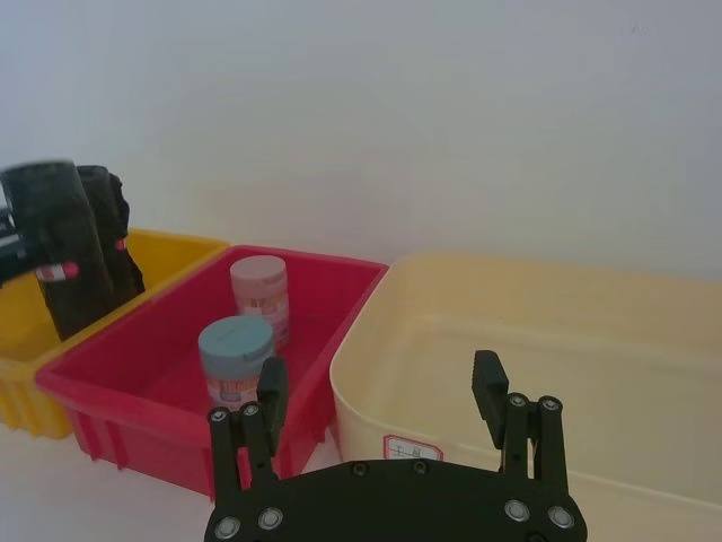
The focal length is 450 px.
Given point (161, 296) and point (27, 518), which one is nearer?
point (27, 518)

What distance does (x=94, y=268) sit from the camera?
327mm

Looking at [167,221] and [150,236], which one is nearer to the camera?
[150,236]

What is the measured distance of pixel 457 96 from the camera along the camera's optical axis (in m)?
0.40

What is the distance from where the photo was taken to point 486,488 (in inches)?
4.21

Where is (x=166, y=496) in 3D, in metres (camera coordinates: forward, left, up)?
(0.284, 0.127, -0.146)

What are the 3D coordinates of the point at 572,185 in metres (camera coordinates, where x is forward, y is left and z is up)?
(0.404, -0.192, 0.078)

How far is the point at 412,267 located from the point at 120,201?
0.936 ft

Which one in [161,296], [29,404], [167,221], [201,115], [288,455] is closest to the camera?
[288,455]

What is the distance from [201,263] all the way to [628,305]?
40.3cm

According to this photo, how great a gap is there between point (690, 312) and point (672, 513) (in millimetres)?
245

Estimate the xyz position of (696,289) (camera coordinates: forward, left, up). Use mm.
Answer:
(371, -282, -15)

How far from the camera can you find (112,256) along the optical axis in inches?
16.51

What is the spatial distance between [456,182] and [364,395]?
228 millimetres

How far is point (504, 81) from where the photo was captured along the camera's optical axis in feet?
1.26

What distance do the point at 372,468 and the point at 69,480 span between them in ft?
0.93

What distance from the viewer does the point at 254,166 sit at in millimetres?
531

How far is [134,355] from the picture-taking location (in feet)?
1.15

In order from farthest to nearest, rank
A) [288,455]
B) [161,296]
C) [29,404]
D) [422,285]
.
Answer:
[422,285]
[161,296]
[29,404]
[288,455]

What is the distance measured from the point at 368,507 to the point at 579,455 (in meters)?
0.27

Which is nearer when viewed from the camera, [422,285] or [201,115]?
[422,285]

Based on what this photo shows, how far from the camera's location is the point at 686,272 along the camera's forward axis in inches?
16.24

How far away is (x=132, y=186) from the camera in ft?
2.01
